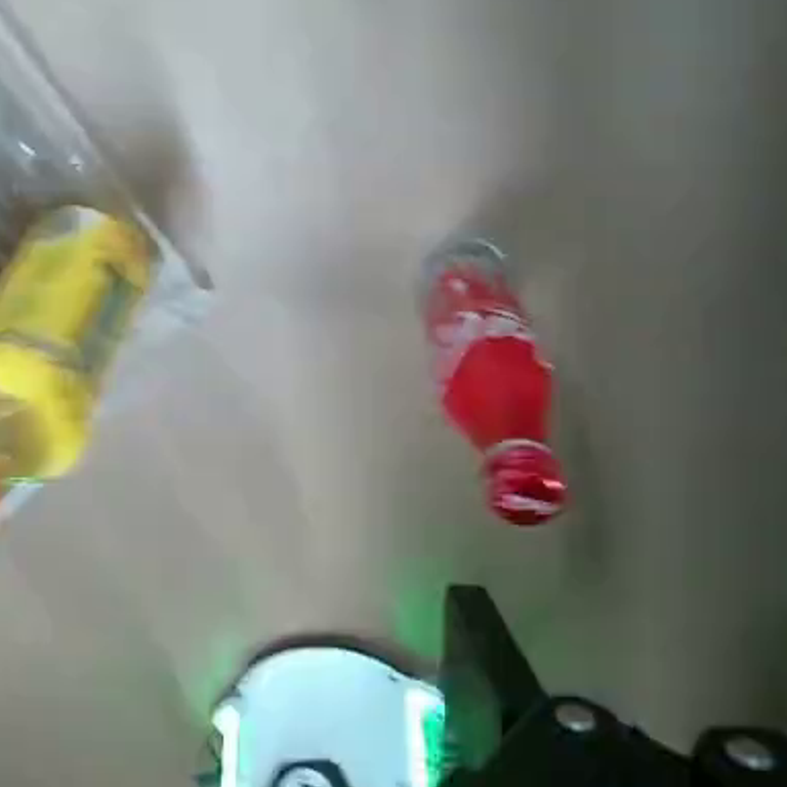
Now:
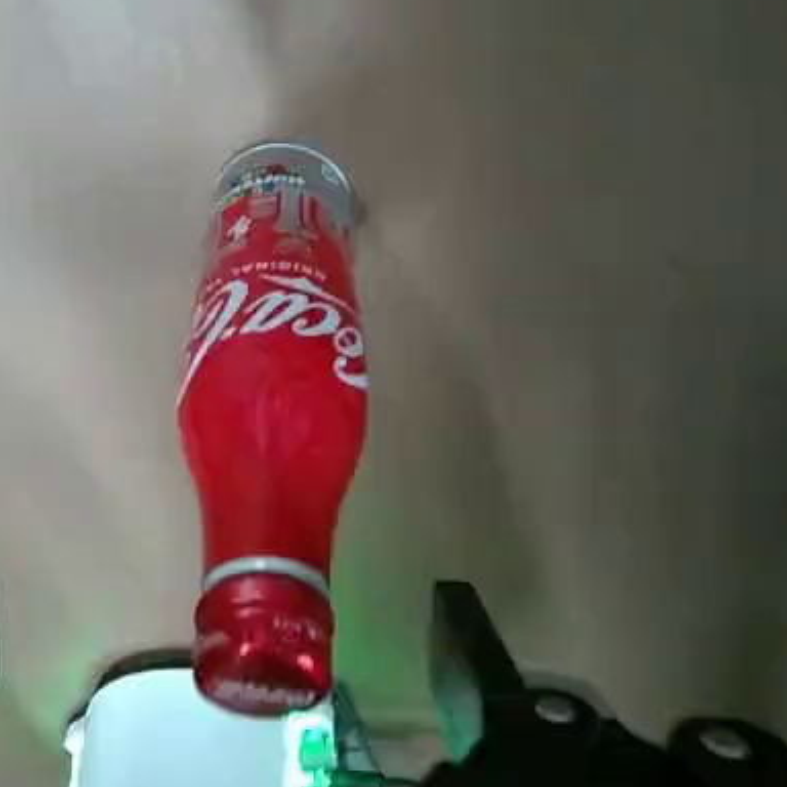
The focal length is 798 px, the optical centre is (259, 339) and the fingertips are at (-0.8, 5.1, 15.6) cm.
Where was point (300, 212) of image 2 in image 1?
[493, 278]
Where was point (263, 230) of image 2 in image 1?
[476, 286]
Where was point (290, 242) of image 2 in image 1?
[494, 293]
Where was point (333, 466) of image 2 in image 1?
[542, 404]
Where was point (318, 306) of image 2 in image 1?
[520, 325]
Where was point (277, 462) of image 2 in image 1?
[515, 398]
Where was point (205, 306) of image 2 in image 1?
[450, 325]
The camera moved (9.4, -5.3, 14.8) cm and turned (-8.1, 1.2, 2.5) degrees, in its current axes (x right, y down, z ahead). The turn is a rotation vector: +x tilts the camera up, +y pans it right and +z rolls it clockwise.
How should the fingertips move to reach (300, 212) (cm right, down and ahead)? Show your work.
Same point in image 1: (493, 278)
Lens distortion: small
With the camera's turn undone = (493, 278) rotated by (8.1, -1.2, -2.5) degrees = (474, 153)
Disparity in x = 474 - 300 = 174 px
Pixels from centre = 474 - 259 = 215 px
Depth = (focal length * move right - pixels from centre * move ahead) / disparity = (798 * 9.4 - 215 * 14.8) / 174 = (7501.2 - 3182) / 174 = 4319.2 / 174 = 24.8 cm
Right of the camera = (x - centre x) * depth / focal length = (300 - 259) * 24.8 / 798 = 1.3 cm
Down from the camera = (y - centre y) * depth / focal length = (212 - 339) * 24.8 / 798 = -3.9 cm
From the fingertips = (right, down, depth) - fingertips = (1.3, -3.9, 24.8) - (-0.8, 5.1, 15.6) = (2.1, -9.0, 9.2) cm
Would the fingertips close on that exact spot? no
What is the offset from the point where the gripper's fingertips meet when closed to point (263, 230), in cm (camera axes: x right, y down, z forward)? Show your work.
Same point in image 1: (476, 286)
Lens distortion: small
With the camera's turn undone = (476, 286) rotated by (8.1, -1.2, -2.5) degrees = (457, 162)
Disparity in x = 457 - 263 = 194 px
Pixels from centre = 457 - 259 = 198 px
Depth = (focal length * move right - pixels from centre * move ahead) / disparity = (798 * 9.4 - 198 * 14.8) / 194 = (7501.2 - 2930.4) / 194 = 4570.8 / 194 = 23.6 cm
Right of the camera = (x - centre x) * depth / focal length = (263 - 259) * 23.6 / 798 = 0.1 cm
Down from the camera = (y - centre y) * depth / focal length = (230 - 339) * 23.6 / 798 = -3.2 cm
From the fingertips = (right, down, depth) - fingertips = (0.1, -3.2, 23.6) - (-0.8, 5.1, 15.6) = (0.9, -8.3, 8.0) cm
Would the fingertips close on that exact spot? no
